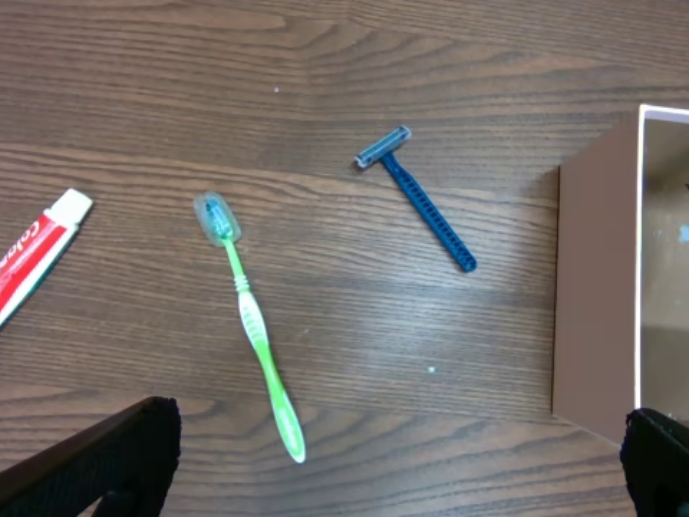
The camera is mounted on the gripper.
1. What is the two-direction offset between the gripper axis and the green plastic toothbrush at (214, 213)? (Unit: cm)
12.0 centimetres left, 3.4 centimetres down
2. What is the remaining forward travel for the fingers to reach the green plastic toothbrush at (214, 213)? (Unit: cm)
21.4 centimetres
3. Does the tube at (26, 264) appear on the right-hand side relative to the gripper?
No
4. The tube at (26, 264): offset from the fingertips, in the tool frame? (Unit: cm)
23.6 centimetres left, 6.0 centimetres down, 19.0 centimetres forward
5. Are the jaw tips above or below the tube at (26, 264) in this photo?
Below
